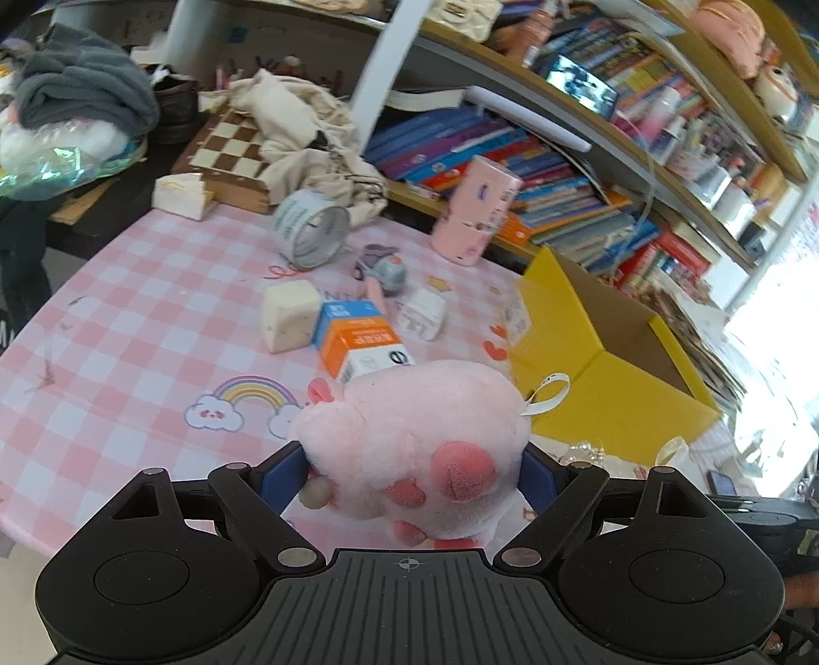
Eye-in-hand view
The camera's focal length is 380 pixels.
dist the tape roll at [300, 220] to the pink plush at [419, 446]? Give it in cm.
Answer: about 31 centimetres
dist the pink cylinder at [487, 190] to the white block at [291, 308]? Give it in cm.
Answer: about 36 centimetres
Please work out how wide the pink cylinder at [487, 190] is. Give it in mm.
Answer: about 87 millimetres
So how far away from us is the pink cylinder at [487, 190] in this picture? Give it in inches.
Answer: about 20 inches
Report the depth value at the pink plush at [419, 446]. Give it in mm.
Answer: about 119 millimetres
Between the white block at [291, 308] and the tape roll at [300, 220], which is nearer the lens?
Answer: the white block
